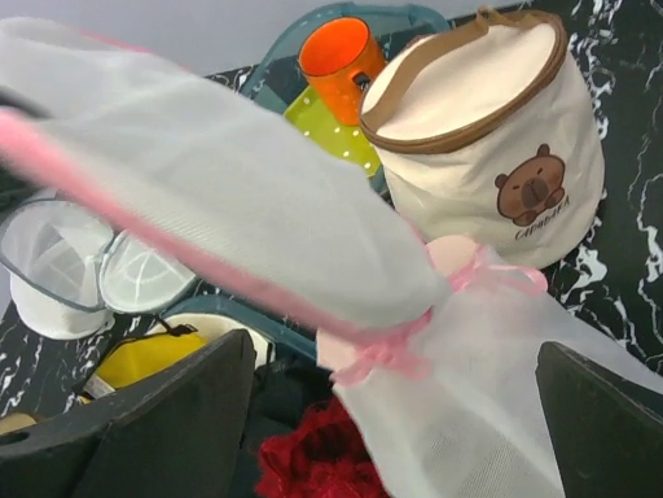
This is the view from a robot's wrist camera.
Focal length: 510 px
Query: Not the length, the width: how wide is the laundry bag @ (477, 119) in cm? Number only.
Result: 17.4
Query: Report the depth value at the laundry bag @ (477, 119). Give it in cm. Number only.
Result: 33.3
